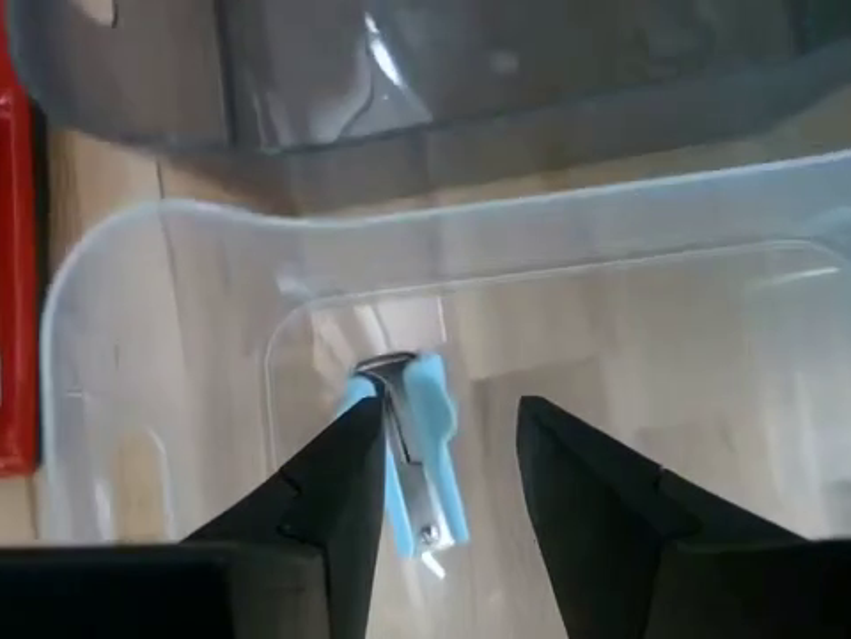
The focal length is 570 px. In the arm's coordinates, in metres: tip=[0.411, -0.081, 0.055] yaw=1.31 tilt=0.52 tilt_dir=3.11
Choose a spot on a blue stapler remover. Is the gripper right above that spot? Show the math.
Blue stapler remover: at (399, 378)
Spot straight below the gripper: (467, 412)
Offset right in the image ≈ -0.017 m
Offset up in the image ≈ 0.008 m
Image right, in the arm's axes = (cos(yaw), sin(yaw)) = (cos(1.31), sin(1.31)) = (0.258, 0.966)
Image up, in the arm's axes = (-sin(yaw), cos(yaw)) = (-0.966, 0.258)
Move = offset right · image right + offset up · image up = -0.017 · (0.258, 0.966) + 0.008 · (-0.966, 0.258) = (-0.012, -0.014) m
Goal = tip + move = (0.411, -0.081) + (-0.012, -0.014) = (0.399, -0.095) m
Length of the move = √((-0.012)² + (-0.014)²) = 0.018 m
Lined up (within 0.02 m)? 0.018 < 0.02, so yes
